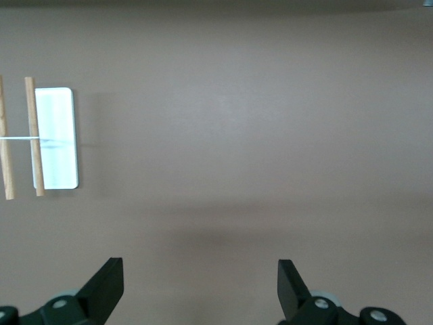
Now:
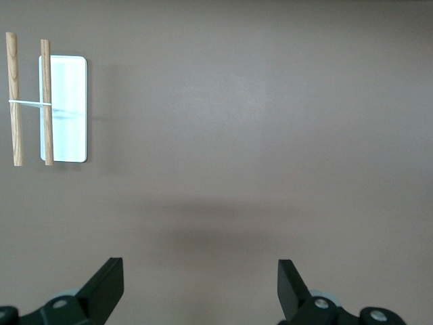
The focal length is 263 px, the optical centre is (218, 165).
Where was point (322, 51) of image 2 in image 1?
[298, 64]
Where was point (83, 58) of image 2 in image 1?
[69, 89]
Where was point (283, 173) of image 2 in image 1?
[269, 186]
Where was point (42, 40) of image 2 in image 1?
[27, 78]
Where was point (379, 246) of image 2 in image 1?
[370, 250]
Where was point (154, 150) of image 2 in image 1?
[143, 172]
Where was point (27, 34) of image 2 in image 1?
[14, 70]
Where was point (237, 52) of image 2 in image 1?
[216, 72]
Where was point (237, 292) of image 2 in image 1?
[234, 305]
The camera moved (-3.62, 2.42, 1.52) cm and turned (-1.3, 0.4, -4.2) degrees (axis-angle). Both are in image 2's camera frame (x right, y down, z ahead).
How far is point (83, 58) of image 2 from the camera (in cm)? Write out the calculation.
Same point in image 1: (69, 89)
Lens distortion: small
Without the rotation = (69, 89) rotated by (1.3, -0.4, 4.2) degrees = (72, 71)
Parallax in y = 71 − 58 = 13 px
Pixels from centre = 71 − 165 = -94 px
Depth = (focal length × move down − pixels from centre × move ahead) / parallax = (263 × 2.42 − (-94) × 1.52) / 13 = (636.46 − (-142.88)) / 13 = 779.34 / 13 = 59.9 cm
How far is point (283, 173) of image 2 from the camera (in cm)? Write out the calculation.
Same point in image 1: (269, 186)
Lens distortion: small
Without the rotation = (269, 186) rotated by (1.3, -0.4, 4.2) degrees = (266, 184)
Parallax in x = 266 − 283 = -17 px
Pixels from centre = 266 − 218 = 48 px
Depth = (focal length × move right − pixels from centre × move ahead) / parallax = (263 × (-3.62) − 48 × 1.52) / (-17) = (-952.06 − 72.96) / (-17) = -1025.02 / (-17) = 60.3 cm
